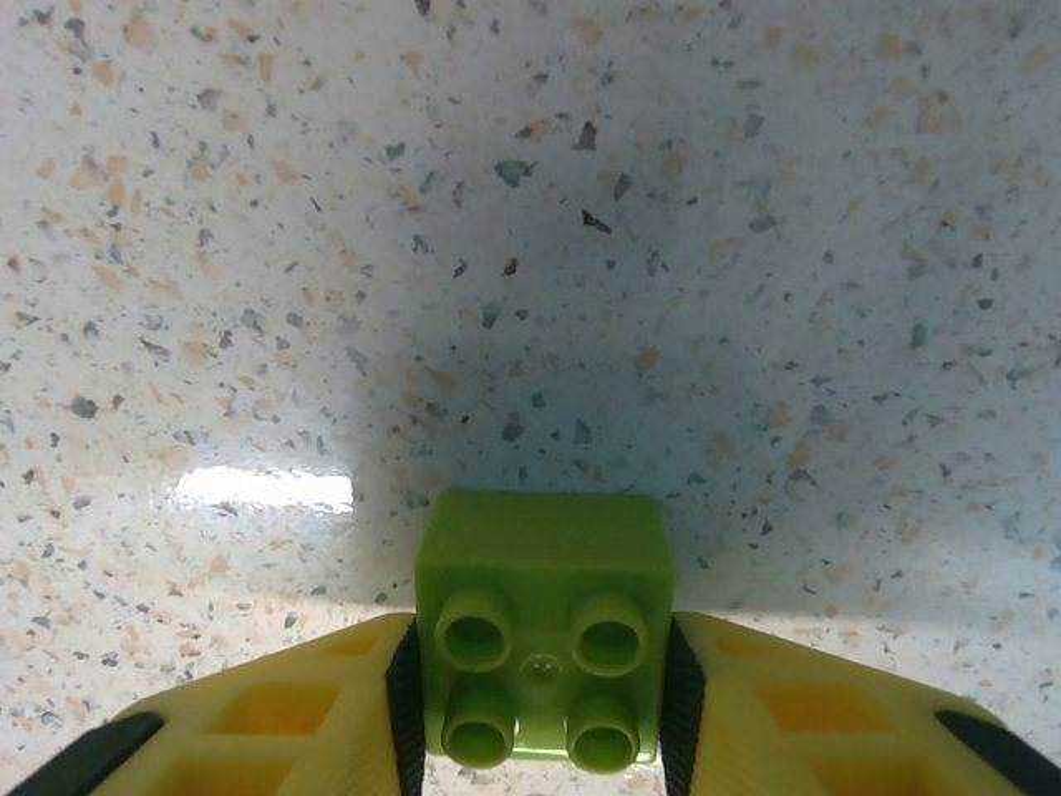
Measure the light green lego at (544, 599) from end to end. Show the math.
True size ≈ 3.6 cm
Edge pixels: (539, 758), (548, 493)
Size in the image = √((548 - 539)² + (758 - 493)²) = 265 px
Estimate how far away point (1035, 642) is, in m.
0.101
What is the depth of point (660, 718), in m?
0.085
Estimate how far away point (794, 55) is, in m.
0.075
